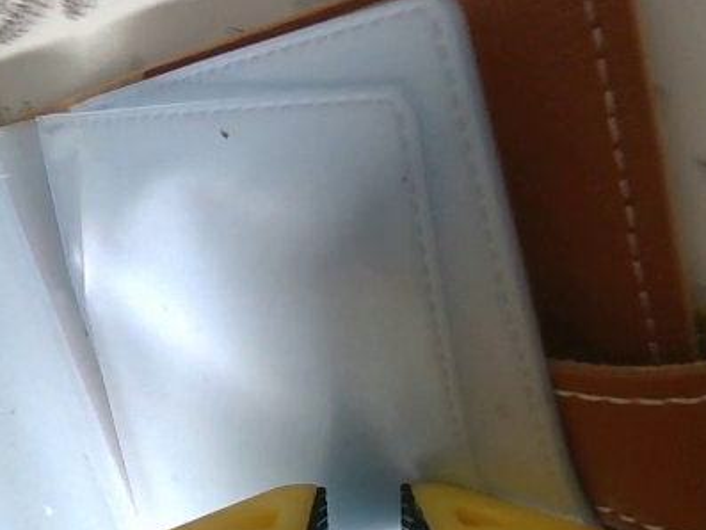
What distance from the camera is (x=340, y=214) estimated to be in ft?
0.27

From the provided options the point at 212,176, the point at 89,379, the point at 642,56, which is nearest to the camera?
the point at 642,56

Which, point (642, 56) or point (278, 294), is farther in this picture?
point (278, 294)

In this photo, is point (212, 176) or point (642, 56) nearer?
point (642, 56)

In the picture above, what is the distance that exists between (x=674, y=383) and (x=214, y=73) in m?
0.06

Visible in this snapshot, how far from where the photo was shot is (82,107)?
101mm

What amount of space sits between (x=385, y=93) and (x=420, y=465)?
4.6 centimetres

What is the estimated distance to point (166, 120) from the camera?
0.295 feet

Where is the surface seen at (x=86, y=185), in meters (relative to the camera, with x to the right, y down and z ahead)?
(-0.039, -0.012, 0.101)

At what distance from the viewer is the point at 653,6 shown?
6.6cm

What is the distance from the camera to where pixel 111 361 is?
4.32 inches

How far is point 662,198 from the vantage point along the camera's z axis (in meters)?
0.07

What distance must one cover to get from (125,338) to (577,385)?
6.7 centimetres

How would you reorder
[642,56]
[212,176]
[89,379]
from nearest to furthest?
[642,56] < [212,176] < [89,379]

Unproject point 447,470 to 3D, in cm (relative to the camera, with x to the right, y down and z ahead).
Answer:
(1.2, 2.6, 8.7)

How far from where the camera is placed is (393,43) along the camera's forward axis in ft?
0.24

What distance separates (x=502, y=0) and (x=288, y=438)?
62mm

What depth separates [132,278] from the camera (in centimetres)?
10.2

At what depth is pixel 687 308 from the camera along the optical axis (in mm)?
70

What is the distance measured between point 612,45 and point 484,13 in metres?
0.01

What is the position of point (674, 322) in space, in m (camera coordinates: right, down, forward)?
(0.033, 0.006, 0.070)

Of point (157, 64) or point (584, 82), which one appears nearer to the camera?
point (584, 82)
